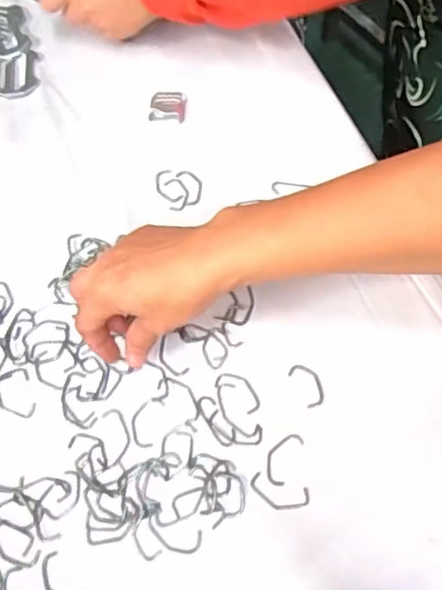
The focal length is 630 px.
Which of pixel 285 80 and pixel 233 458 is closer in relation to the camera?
pixel 233 458

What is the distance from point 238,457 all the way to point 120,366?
0.11m

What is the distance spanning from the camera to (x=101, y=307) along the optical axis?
0.41 m

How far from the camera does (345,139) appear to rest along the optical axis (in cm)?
53.0

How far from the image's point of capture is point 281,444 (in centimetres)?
43.6

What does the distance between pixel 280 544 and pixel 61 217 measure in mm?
297

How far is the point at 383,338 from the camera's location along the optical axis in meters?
0.46

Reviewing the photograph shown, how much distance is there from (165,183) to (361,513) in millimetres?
295

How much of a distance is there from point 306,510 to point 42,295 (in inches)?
9.72

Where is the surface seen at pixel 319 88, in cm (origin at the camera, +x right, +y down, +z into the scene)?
(8.8, -18.4, 54.8)

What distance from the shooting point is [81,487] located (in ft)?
1.42

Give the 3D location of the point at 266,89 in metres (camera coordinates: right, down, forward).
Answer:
(0.041, -0.185, 0.560)

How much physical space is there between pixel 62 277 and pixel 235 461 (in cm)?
19.1

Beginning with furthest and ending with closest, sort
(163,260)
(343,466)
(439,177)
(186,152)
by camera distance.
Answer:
(186,152)
(343,466)
(163,260)
(439,177)

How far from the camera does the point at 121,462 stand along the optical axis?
437mm

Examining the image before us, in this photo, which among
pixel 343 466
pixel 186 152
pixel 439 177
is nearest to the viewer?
pixel 439 177

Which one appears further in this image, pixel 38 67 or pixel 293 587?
pixel 38 67

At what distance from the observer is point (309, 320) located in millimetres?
471

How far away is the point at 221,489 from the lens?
16.76 inches

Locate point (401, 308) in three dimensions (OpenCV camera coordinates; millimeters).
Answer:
(134, 10, 465)

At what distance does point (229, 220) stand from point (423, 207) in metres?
0.12

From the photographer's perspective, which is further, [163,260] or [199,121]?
[199,121]

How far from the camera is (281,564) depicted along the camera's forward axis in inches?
15.94
